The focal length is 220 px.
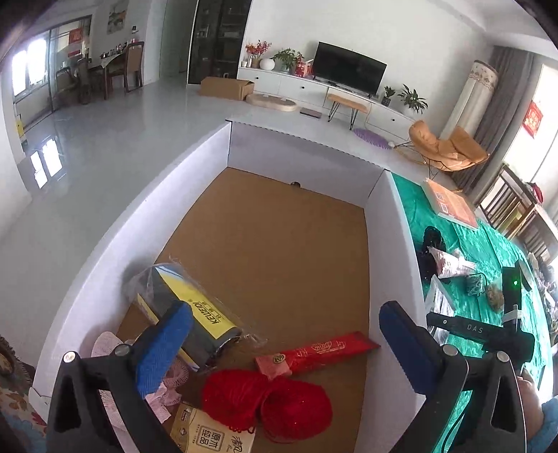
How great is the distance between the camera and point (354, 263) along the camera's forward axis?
31.2cm

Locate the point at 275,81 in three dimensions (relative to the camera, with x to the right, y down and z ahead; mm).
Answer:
(-56, -1836, 2362)

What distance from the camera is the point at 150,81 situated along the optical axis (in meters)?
2.768

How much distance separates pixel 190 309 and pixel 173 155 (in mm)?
1600

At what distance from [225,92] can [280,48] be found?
3.050 ft

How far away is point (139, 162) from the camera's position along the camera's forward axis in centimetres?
130.5

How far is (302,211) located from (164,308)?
0.259m

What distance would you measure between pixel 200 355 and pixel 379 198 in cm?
34.3

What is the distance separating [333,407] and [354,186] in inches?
13.55

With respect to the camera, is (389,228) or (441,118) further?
(441,118)

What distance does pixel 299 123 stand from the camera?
2099mm

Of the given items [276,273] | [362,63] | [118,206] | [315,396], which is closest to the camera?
[315,396]

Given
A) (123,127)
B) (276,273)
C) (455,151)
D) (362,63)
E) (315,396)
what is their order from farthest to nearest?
(362,63), (123,127), (455,151), (276,273), (315,396)

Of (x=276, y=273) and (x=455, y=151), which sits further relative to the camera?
(x=455, y=151)

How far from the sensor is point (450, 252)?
1.277 ft

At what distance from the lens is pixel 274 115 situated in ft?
7.022

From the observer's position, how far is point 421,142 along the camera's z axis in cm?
166.1

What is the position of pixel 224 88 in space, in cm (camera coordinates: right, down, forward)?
(-66.3, -167.6, 224.0)

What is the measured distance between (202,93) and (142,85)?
1.564 meters

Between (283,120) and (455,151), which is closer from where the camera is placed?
(455,151)

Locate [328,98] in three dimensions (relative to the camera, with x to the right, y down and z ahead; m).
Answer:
(0.584, -1.572, 2.337)

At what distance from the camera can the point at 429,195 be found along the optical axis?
519 millimetres

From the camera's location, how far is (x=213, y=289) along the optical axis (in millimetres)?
242
